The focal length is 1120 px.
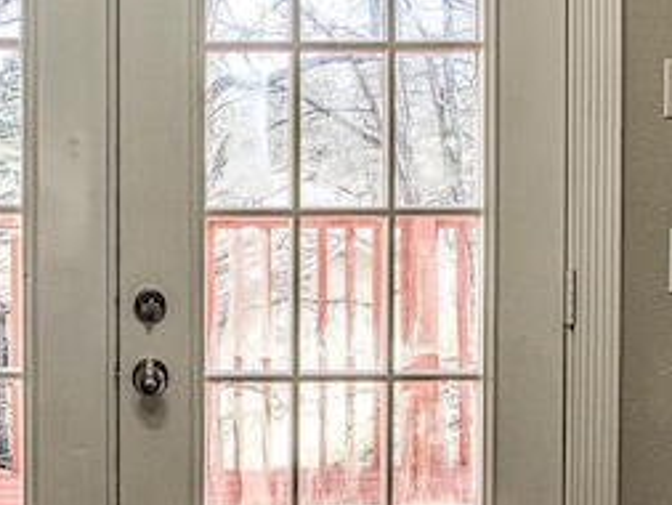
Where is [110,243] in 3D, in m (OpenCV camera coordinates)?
(-0.43, -0.02, 2.07)

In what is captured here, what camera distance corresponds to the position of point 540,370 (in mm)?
2213

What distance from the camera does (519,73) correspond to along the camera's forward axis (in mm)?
2181

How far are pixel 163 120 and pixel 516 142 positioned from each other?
0.67 meters

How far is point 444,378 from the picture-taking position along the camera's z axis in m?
2.20

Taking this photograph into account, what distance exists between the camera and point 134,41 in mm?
2058

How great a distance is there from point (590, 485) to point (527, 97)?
74 centimetres

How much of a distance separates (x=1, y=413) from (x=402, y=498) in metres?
0.79

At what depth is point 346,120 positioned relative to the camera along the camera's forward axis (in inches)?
84.4

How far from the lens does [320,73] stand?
2.13m

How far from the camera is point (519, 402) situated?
7.25 feet

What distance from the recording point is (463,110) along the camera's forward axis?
2.19 m

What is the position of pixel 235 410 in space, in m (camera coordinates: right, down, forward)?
(-0.19, 0.30, 2.14)

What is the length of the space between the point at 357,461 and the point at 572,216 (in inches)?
24.2

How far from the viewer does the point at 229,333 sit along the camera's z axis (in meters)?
2.13

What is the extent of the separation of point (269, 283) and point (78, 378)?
408mm

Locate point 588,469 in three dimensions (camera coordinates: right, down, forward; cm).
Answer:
(47, 41, 222)

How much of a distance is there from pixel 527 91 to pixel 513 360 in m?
0.51
